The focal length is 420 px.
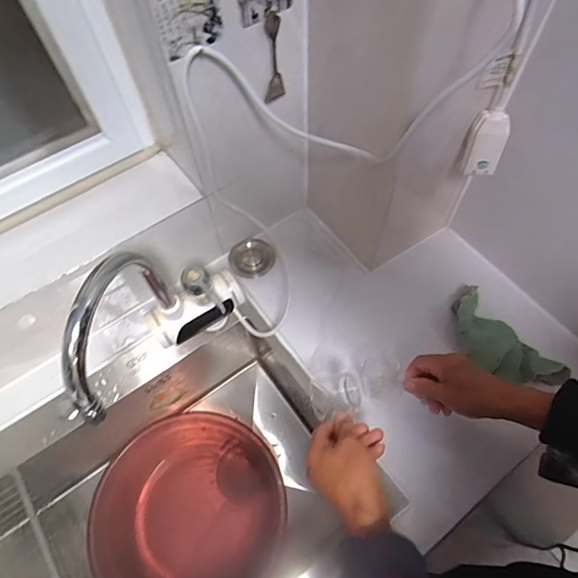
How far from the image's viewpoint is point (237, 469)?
2.562 feet

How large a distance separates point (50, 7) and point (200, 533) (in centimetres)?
81.5

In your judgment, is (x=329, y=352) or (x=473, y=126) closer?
(x=473, y=126)

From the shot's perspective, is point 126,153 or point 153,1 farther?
point 126,153

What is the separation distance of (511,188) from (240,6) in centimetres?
46.5

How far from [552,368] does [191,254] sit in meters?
0.601

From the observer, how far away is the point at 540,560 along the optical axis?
2.210ft

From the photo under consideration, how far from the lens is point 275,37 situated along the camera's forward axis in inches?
19.22

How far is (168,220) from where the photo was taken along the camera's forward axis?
0.618 m

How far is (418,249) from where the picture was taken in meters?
0.767

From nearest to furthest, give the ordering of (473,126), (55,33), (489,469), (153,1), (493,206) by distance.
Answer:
1. (153,1)
2. (55,33)
3. (473,126)
4. (489,469)
5. (493,206)

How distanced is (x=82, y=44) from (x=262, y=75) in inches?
8.62

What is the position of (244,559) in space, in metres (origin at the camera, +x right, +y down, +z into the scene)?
(-0.080, 0.491, 0.769)

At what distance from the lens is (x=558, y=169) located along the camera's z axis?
0.612 metres

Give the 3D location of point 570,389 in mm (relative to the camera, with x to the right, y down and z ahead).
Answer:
(335, 119, 504)

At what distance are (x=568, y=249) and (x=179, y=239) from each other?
2.034ft

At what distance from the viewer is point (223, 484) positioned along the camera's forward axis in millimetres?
769

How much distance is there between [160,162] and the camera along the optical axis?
26.06 inches

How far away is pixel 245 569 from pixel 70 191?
71.0 centimetres

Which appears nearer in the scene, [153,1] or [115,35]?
[153,1]

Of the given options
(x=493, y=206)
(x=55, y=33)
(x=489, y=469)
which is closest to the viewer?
(x=55, y=33)

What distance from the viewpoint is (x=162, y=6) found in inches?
15.83

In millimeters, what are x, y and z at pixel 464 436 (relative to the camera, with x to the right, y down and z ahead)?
(267, 225, 646)
